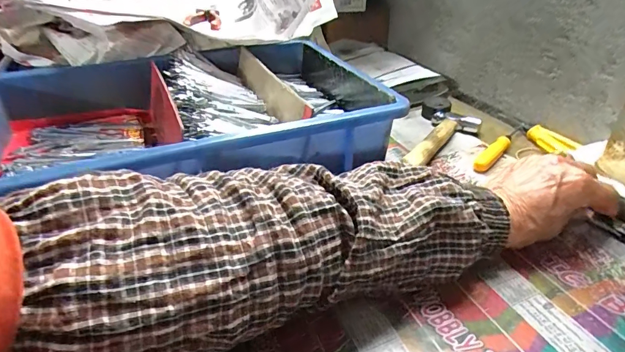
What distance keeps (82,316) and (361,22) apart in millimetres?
651

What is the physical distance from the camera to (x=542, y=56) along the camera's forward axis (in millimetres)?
455

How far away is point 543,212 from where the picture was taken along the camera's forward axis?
292 mm

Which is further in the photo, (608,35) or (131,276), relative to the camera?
(608,35)

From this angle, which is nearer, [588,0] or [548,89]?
[588,0]

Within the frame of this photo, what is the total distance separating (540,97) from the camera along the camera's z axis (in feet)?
1.546

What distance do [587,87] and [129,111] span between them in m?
0.568

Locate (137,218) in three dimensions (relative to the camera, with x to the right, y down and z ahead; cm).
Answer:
(-8.0, 1.9, 17.7)

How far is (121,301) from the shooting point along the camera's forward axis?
156mm

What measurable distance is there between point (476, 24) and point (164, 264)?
51.0 centimetres

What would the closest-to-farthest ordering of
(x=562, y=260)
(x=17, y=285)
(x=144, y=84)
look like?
(x=17, y=285) < (x=562, y=260) < (x=144, y=84)

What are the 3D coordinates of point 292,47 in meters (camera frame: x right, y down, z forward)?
(-0.031, -0.196, 0.588)

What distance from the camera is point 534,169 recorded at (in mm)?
311

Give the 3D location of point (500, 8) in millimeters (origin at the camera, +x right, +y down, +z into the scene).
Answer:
(235, -209, 483)

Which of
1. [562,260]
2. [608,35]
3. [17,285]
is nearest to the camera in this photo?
[17,285]

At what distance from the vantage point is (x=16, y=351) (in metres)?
0.143

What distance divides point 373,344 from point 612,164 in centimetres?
29.1

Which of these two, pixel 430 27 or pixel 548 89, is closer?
pixel 548 89

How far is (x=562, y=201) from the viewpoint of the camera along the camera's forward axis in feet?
0.953

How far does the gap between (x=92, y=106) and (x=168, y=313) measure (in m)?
0.463

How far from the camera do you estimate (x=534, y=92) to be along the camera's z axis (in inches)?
18.75

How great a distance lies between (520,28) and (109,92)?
1.764 feet

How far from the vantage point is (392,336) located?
10.22 inches
